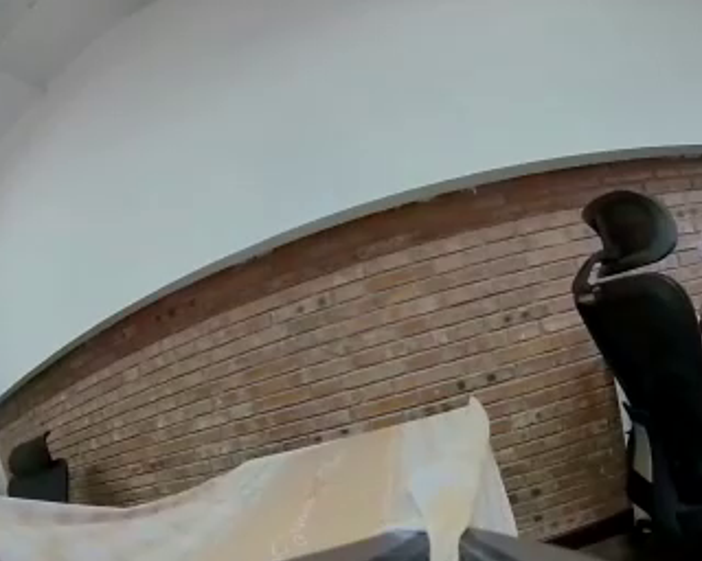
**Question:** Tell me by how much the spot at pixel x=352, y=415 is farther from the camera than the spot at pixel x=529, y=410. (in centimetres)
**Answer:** 18 cm.

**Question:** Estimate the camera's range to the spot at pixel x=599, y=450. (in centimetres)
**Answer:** 87 cm.

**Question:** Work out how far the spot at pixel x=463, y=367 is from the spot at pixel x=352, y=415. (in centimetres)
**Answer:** 44 cm.

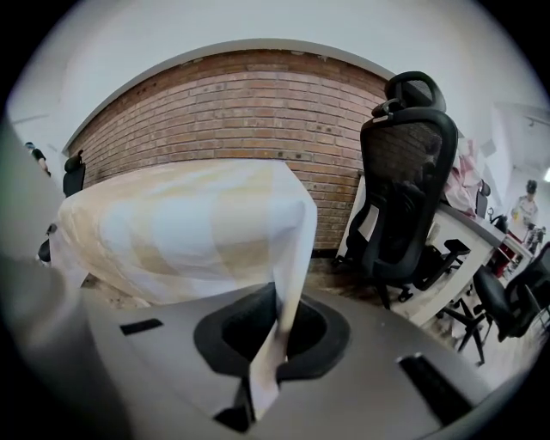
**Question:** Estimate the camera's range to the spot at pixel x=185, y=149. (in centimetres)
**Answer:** 70 cm.

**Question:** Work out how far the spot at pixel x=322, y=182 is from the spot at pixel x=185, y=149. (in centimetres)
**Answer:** 95 cm.

